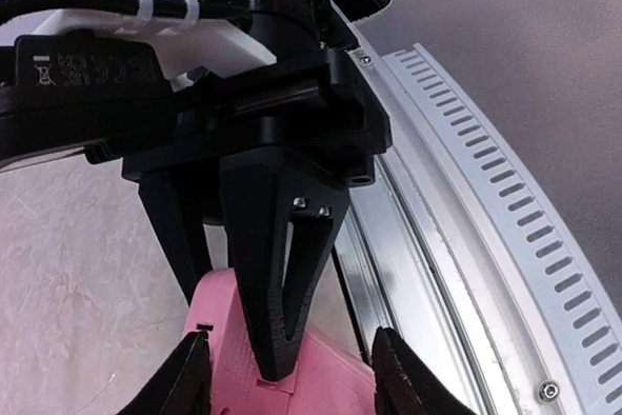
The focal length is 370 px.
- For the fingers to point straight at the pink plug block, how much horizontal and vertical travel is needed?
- 1.6 centimetres right and 4.4 centimetres down
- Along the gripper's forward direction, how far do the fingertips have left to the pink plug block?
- 1.3 centimetres
